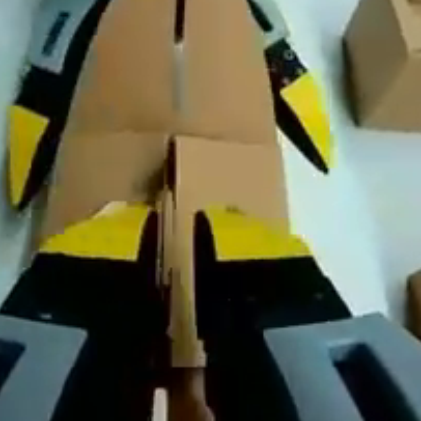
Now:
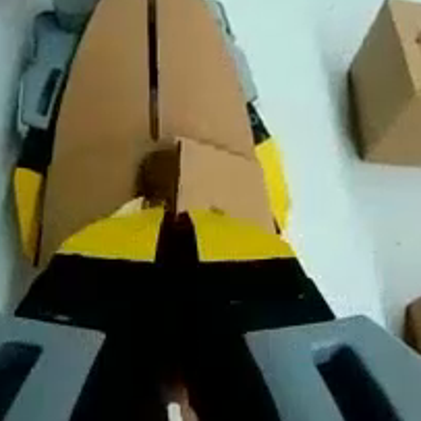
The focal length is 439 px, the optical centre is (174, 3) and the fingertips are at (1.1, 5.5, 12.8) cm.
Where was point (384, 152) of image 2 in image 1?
[381, 118]
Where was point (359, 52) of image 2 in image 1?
[353, 18]
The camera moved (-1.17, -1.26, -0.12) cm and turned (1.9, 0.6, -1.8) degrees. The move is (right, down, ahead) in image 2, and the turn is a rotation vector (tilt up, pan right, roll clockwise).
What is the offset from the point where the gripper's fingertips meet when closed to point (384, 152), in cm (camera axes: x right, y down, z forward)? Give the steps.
Match in image 1: (381, 118)
Lens distortion: too large to triangulate
Depth by eye: about 27.4 cm
Right of the camera: about 15.0 cm
Down from the camera: about 10.6 cm
Offset = (right, down, depth) - fingertips = (15.0, 10.6, 27.4) - (1.1, 5.5, 12.8) = (13.9, 5.1, 14.6) cm
Between the fingers? no
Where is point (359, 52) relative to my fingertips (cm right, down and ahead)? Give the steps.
Match in image 1: (353, 18)
Lens distortion: too large to triangulate
Depth by eye: about 33.2 cm
Right of the camera: about 15.1 cm
Down from the camera: about 4.0 cm
Offset = (right, down, depth) - fingertips = (15.1, 4.0, 33.2) - (1.1, 5.5, 12.8) = (14.0, -1.5, 20.4) cm
Between the fingers? no
